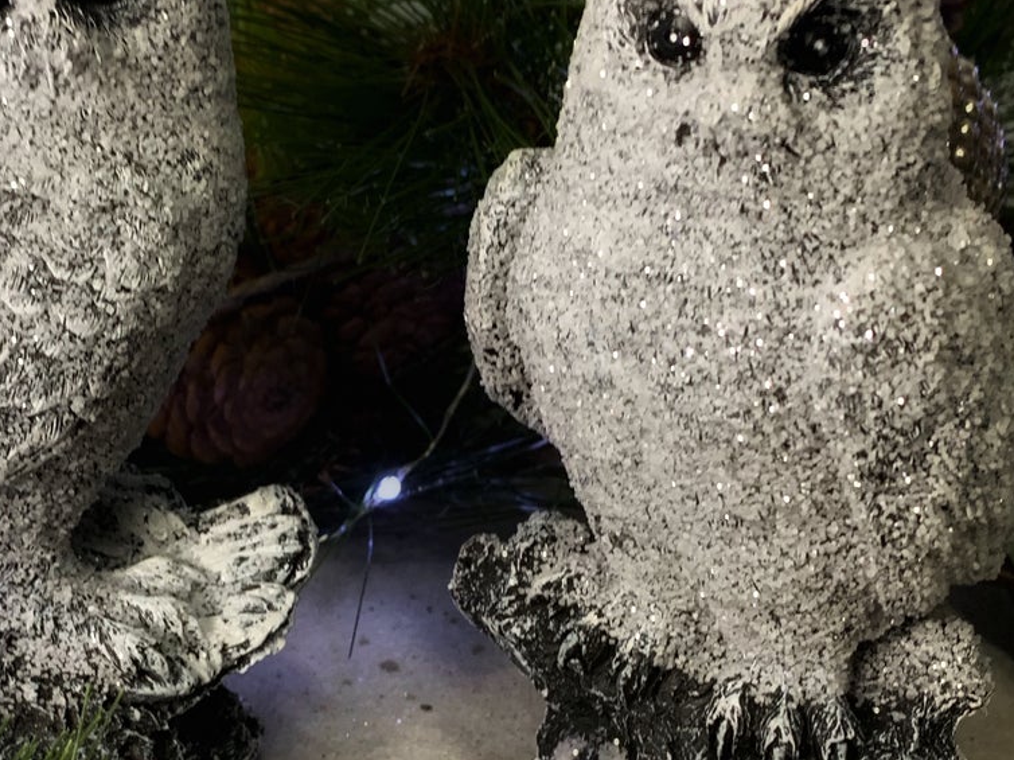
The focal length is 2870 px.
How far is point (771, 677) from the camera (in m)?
0.427
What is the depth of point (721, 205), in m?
0.392
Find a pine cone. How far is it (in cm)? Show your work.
Location: (245, 385)
Edges: (182, 458), (309, 315)
Apparent size = √((309 − 182)² + (458 − 315)²) = 191 px
Physical size ≈ 3.3 cm
Depth = focal length × physical size ÷ apparent size = 2870 × 3.3 ÷ 191 = 49.6 cm
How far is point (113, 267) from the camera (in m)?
0.415
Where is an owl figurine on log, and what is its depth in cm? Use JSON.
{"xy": [757, 483], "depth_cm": 40.4}
